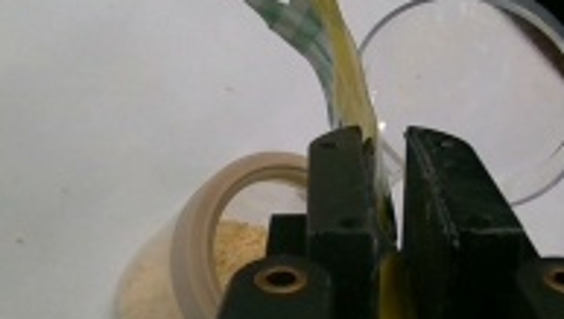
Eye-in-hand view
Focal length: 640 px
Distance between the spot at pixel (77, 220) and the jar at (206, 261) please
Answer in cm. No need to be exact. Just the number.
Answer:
10
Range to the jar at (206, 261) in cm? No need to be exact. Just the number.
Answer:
20
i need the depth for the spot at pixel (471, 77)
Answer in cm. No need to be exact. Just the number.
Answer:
21
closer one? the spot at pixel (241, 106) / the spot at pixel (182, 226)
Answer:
spot at pixel (182, 226)
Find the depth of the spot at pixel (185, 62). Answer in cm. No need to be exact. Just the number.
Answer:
34
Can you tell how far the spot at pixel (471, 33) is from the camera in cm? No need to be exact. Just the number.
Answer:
20
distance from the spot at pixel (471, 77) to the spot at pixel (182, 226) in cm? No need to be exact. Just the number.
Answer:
11
